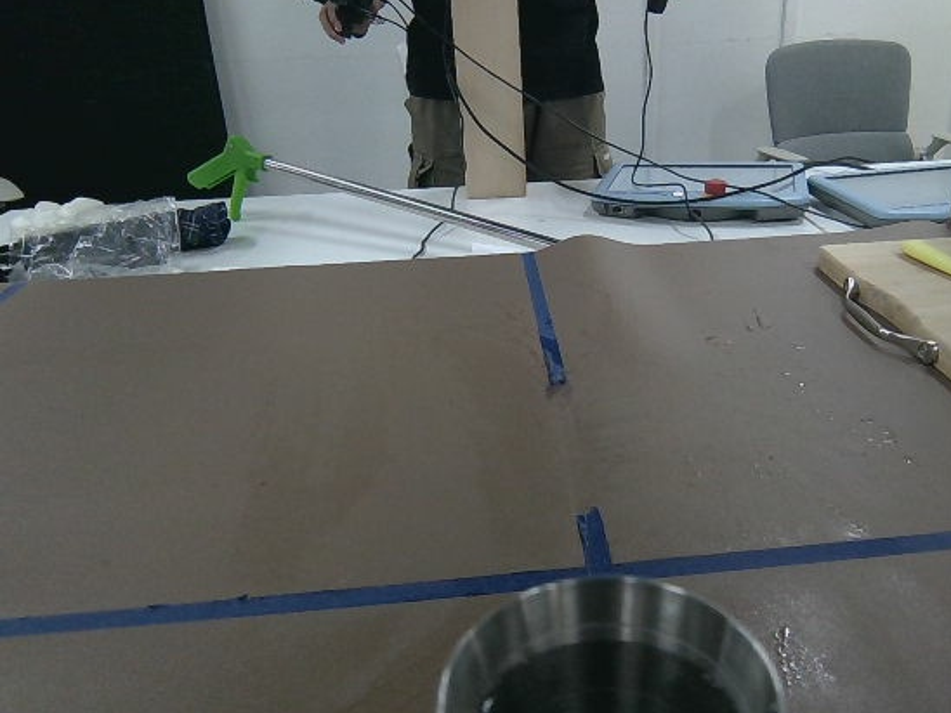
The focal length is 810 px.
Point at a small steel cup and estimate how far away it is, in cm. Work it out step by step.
Pixel: (596, 673)
Opposite edges: (443, 673), (776, 673)
Size in the image = 776 - 443 = 333 px
True size: about 5.9 cm
Distance = focal length * true size / size in the image = 810 * 5.9 / 333 = 14.4 cm
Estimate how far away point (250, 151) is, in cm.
113.7
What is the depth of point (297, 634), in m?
0.286
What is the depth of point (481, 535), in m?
0.334
